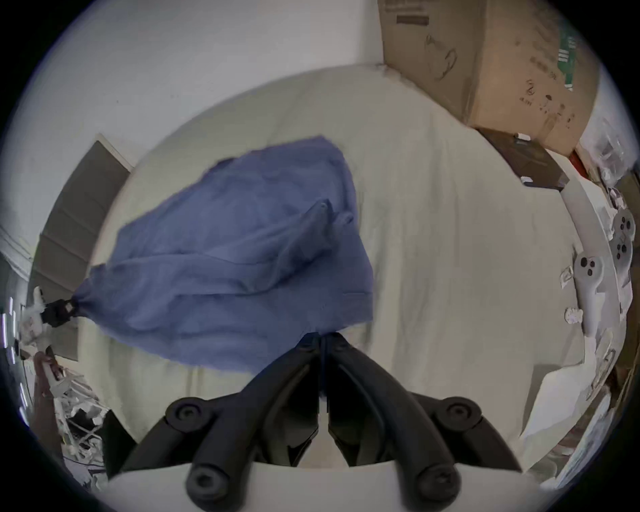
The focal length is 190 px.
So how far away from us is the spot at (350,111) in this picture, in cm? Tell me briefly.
The distance between the lens and the spot at (350,111) is 30.5 cm.
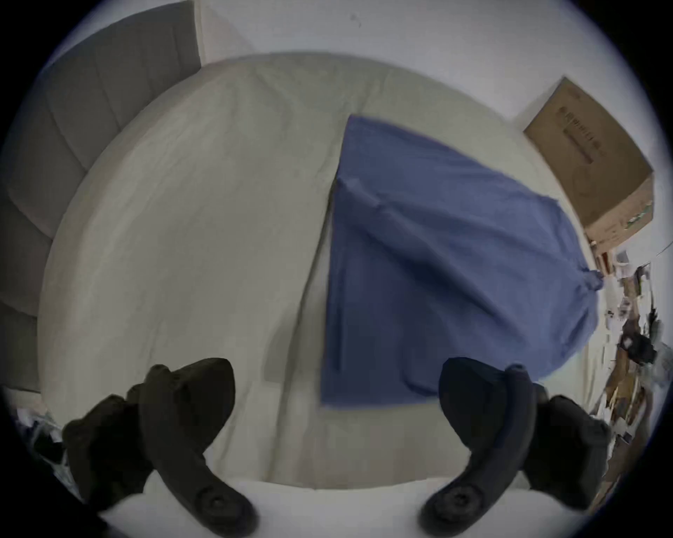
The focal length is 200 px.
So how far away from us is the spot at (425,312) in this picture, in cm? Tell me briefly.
The distance between the lens and the spot at (425,312) is 13.6 cm.
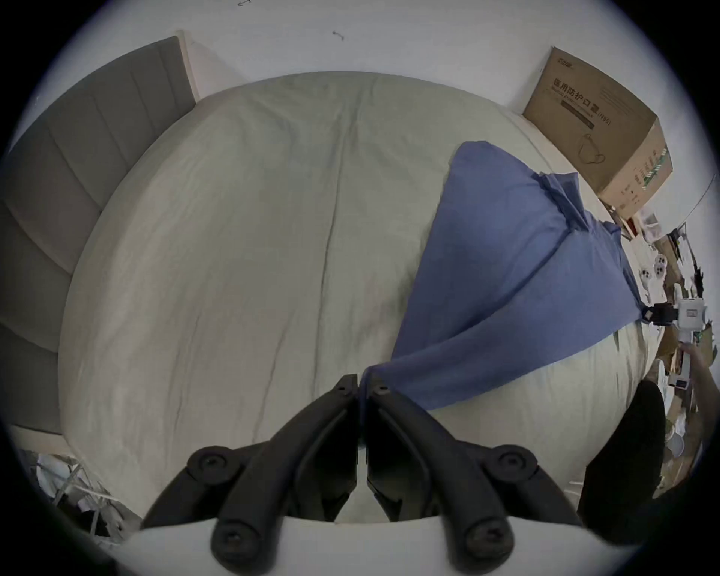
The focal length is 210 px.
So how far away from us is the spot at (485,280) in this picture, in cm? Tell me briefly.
The distance between the lens and the spot at (485,280) is 18.4 cm.
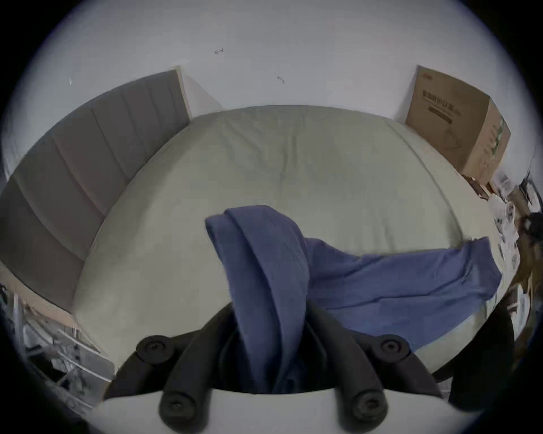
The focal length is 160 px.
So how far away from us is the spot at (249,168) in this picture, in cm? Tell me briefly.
The distance between the lens and the spot at (249,168) is 39.4 cm.
